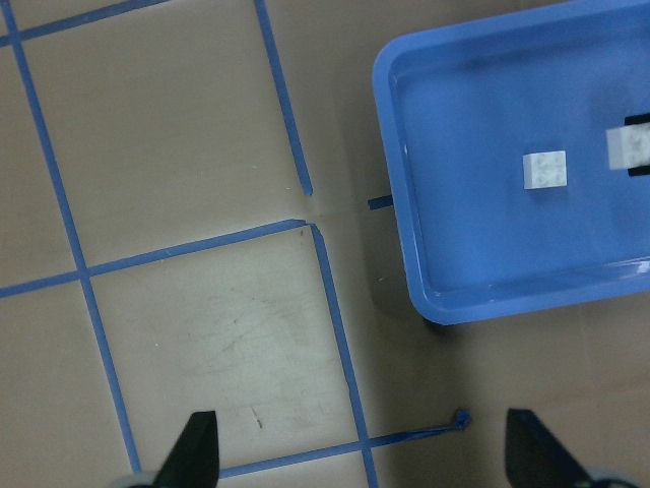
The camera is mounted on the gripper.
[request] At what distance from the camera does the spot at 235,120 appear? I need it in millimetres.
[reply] 461
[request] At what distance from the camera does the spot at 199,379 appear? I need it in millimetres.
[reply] 487
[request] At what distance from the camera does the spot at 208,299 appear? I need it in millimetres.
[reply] 479
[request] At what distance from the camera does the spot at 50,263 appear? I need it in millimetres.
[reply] 479
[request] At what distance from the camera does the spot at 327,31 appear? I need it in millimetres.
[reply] 450
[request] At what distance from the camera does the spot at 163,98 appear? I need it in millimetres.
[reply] 460
